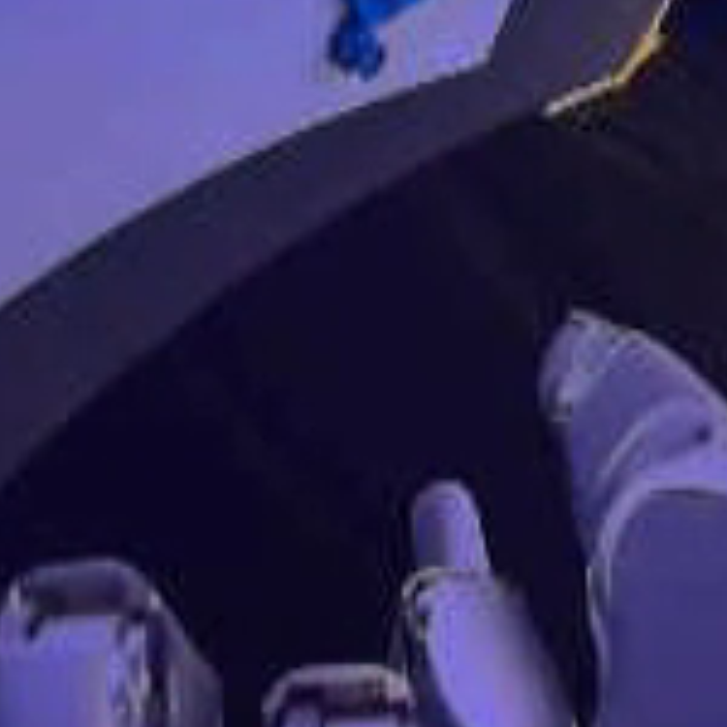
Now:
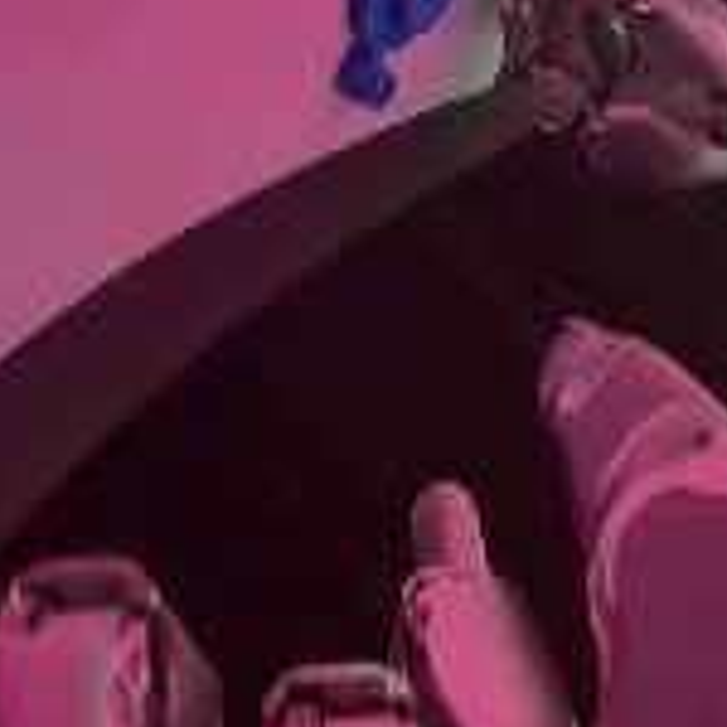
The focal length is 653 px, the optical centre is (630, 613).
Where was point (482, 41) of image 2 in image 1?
[473, 14]
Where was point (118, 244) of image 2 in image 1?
[117, 196]
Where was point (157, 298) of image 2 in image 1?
[154, 253]
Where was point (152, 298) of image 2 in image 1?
[149, 253]
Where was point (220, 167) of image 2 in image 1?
[216, 127]
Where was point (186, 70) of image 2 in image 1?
[185, 30]
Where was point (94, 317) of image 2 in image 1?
[93, 267]
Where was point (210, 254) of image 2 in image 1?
[206, 214]
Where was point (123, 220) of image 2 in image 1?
[123, 172]
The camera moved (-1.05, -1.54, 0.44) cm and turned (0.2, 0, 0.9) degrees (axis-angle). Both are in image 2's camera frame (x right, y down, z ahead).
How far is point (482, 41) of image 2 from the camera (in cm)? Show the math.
Match in image 1: (473, 14)
Lens distortion: too large to triangulate
Depth ~ 31.5 cm
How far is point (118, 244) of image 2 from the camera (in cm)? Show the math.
Match in image 1: (117, 196)
Lens distortion: too large to triangulate
Depth ~ 16.7 cm
